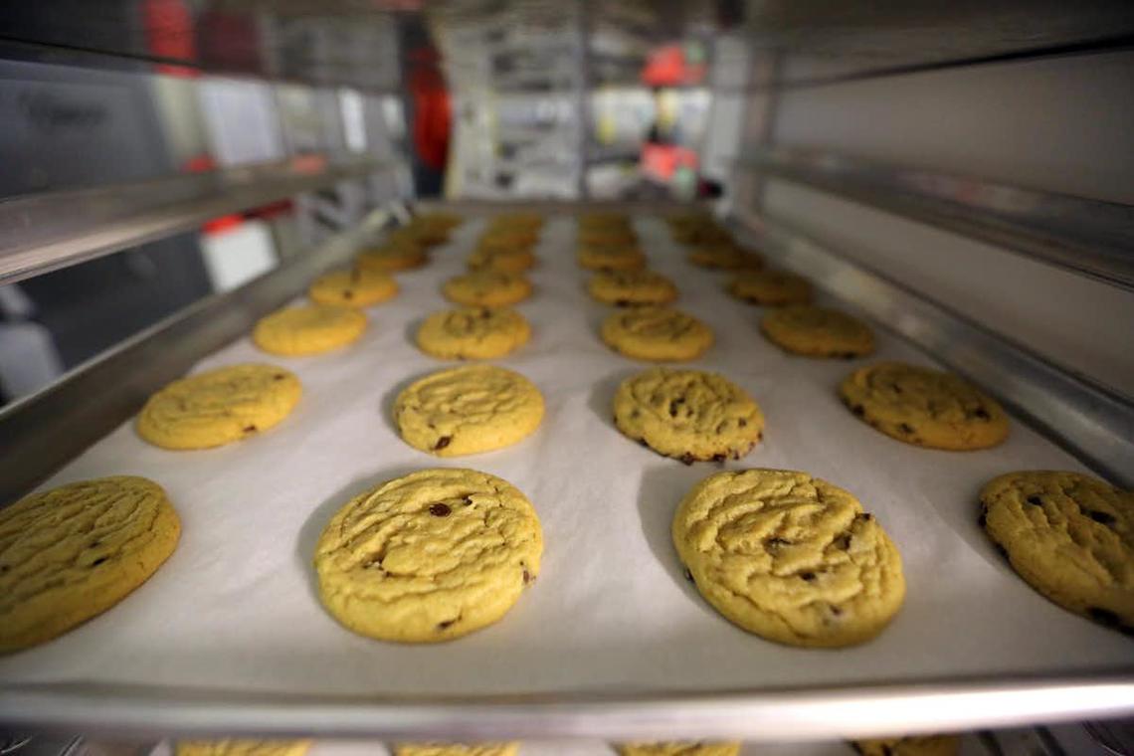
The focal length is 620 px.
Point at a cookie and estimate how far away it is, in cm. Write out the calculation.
Location: (788, 558)
Edge pixels: (677, 508), (899, 608)
Apparent size = √((899 − 677)² + (608 − 508)²) = 243 px
Actual size ≈ 7.4 cm
Depth = focal length × actual size / apparent size = 620 × 7.4 / 243 = 18.9 cm
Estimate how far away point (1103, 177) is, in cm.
23.7
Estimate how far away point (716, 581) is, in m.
0.186
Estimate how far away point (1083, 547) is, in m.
0.190
